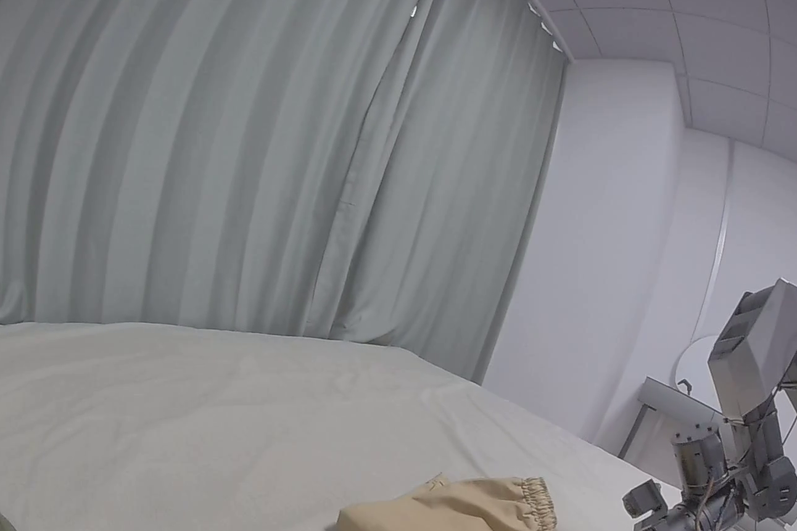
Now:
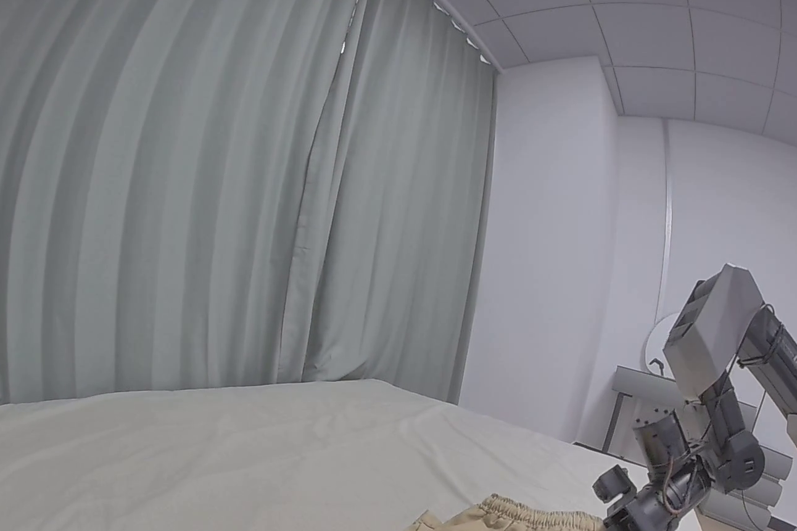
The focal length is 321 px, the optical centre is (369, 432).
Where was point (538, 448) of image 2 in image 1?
[557, 439]
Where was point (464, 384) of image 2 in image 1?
[491, 367]
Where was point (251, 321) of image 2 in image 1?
[286, 270]
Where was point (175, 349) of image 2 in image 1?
[206, 287]
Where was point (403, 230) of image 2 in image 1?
[451, 202]
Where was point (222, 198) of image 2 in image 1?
[273, 143]
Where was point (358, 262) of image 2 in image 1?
[402, 227]
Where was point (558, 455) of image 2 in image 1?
[576, 450]
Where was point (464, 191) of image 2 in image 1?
[519, 173]
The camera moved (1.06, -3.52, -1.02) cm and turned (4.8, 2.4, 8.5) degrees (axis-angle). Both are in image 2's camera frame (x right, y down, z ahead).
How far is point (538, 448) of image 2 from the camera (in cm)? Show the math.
Same point in image 1: (557, 439)
Lens distortion: too large to triangulate
Depth ~ 92.1 cm
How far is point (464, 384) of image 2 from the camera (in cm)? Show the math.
Same point in image 1: (491, 367)
Lens distortion: small
Corrected for the turn = (491, 367) rotated by (-4.8, -2.4, -8.5) degrees = (466, 379)
Disparity in y = 379 - 384 = -5 px, too small to triangulate
Depth ~ 222.9 cm
